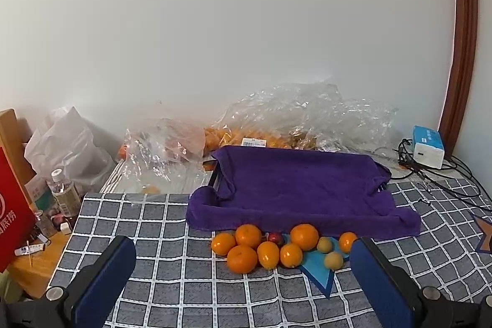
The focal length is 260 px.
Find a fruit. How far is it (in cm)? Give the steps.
Pixel: (272, 248)
Edges: (268, 240), (268, 269)
Span in the image = 269 - 240 = 29 px
Actual span ≈ 4.0 cm
Distance = focal length · actual span / span in the image = 260 · 4.0 / 29 = 35.9 cm
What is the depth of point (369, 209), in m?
0.425
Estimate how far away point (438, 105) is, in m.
0.630
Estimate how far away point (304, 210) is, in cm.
42.8
